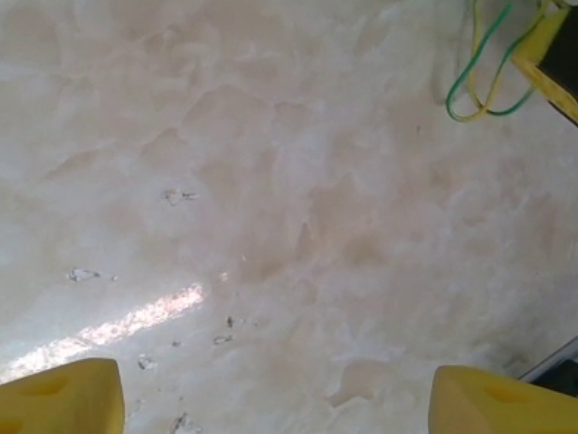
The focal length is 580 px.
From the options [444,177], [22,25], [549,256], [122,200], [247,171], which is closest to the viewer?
[22,25]

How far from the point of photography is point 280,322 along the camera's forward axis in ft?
1.004

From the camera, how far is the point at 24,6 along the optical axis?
0.208m

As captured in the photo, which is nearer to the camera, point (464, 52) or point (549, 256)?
point (464, 52)

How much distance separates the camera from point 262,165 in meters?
0.281

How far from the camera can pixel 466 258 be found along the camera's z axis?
38.2cm

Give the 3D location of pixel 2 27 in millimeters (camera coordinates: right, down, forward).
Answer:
(-106, -70, 206)

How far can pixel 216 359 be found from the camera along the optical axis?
0.946 feet

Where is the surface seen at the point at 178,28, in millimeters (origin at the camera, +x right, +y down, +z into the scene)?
(-48, -81, 243)

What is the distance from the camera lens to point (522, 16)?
1.208ft

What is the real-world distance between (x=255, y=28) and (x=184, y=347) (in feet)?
0.503

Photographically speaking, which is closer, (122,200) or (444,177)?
(122,200)

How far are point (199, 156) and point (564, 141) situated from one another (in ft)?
0.946

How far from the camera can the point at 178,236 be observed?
10.36 inches

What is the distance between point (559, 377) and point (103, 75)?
1.343ft

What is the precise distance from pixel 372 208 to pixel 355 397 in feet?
0.372

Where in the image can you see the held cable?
(486, 108)

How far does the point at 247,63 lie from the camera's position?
265 mm
